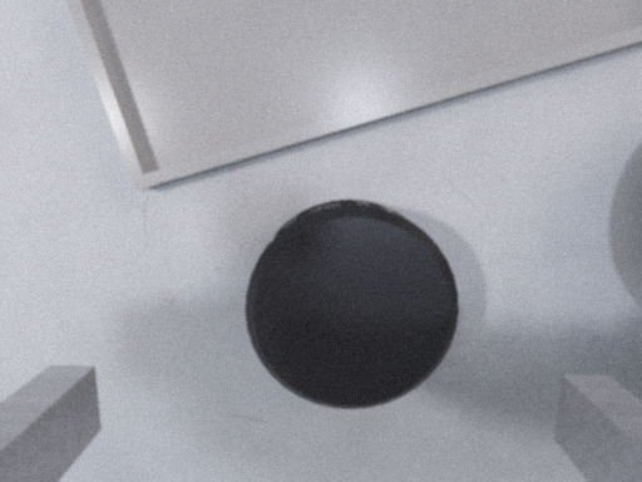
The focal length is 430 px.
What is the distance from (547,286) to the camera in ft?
0.660

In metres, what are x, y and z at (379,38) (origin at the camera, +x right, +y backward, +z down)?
(0.024, -0.178, -0.084)

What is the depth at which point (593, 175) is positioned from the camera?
19.2 centimetres

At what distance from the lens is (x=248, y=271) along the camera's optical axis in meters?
0.199

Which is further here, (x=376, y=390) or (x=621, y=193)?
(x=621, y=193)

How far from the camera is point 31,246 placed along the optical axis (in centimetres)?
19.7

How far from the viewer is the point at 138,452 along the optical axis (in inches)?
8.52

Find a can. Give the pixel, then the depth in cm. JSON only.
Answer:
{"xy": [351, 305], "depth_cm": 16.6}

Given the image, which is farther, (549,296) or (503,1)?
(549,296)

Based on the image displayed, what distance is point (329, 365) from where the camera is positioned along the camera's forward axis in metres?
0.170

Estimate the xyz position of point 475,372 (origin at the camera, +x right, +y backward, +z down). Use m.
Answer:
(0.075, -0.209, 0.064)

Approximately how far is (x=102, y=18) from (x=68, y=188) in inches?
2.90

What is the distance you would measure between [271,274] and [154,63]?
102 millimetres

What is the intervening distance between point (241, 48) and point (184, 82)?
0.028m

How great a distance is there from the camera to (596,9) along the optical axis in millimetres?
176

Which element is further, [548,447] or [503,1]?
[548,447]

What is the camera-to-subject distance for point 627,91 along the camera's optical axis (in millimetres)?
185

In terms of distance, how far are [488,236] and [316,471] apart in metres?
0.145
